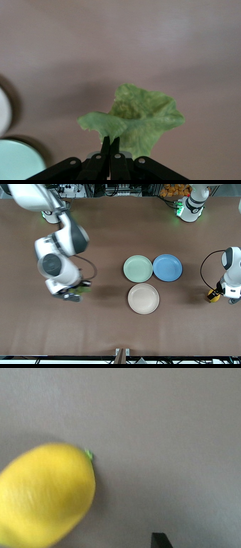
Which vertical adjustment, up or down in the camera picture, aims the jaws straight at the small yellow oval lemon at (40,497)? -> up
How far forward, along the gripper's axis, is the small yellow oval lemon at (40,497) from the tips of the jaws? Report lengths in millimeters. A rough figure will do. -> roughly 17 mm
